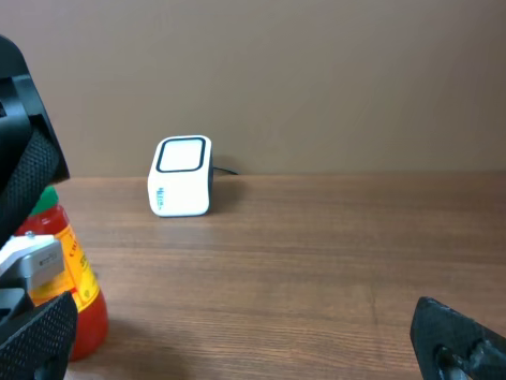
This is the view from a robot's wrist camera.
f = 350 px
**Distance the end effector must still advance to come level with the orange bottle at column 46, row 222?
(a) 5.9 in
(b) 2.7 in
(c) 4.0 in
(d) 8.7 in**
a

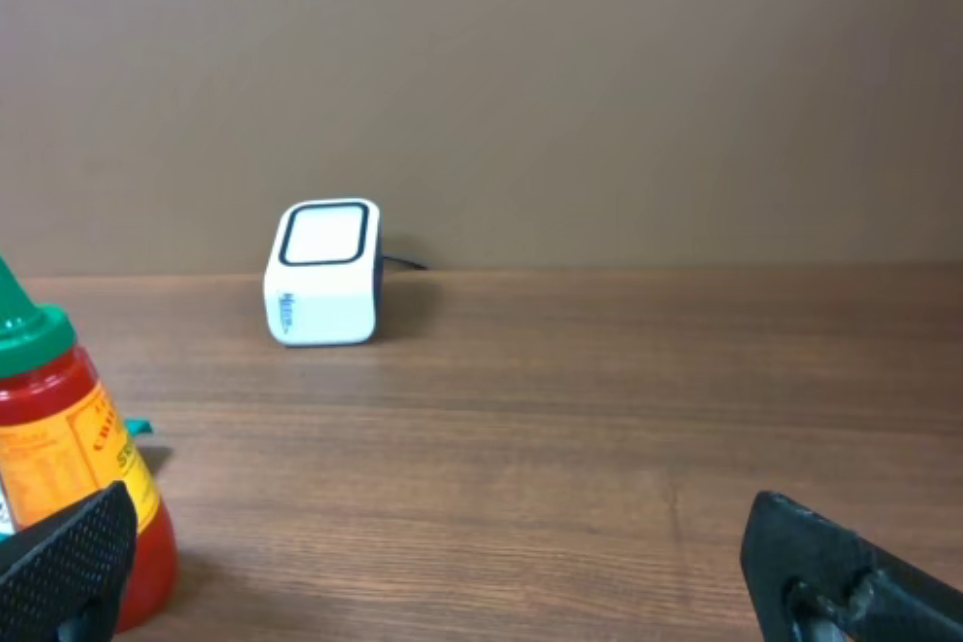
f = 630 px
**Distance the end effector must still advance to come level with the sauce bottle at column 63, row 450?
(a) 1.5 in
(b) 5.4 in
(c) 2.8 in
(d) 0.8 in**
b

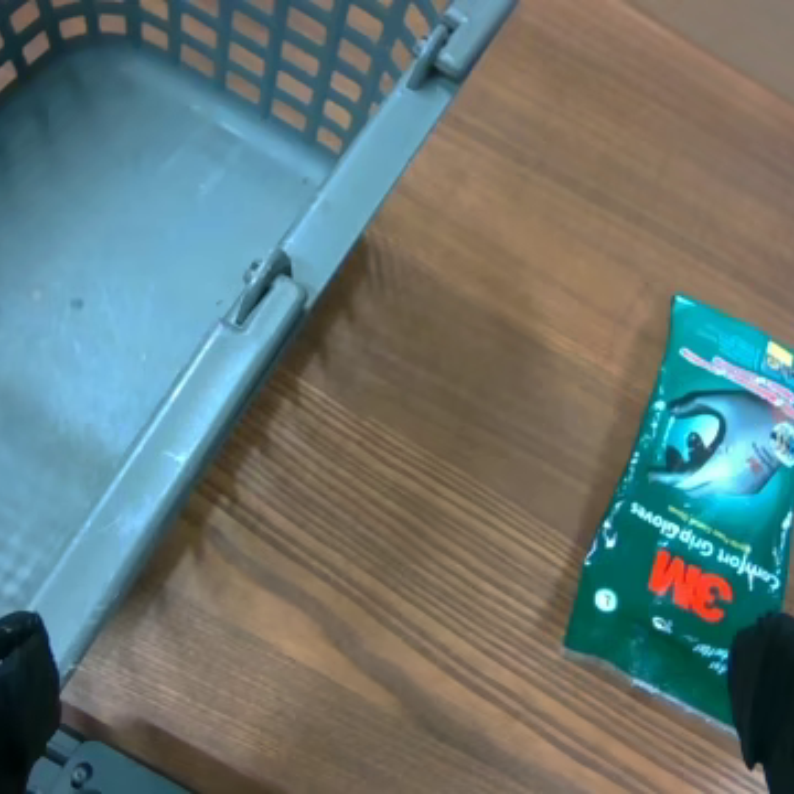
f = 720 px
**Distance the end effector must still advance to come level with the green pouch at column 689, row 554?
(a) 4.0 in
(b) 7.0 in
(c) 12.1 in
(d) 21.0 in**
c

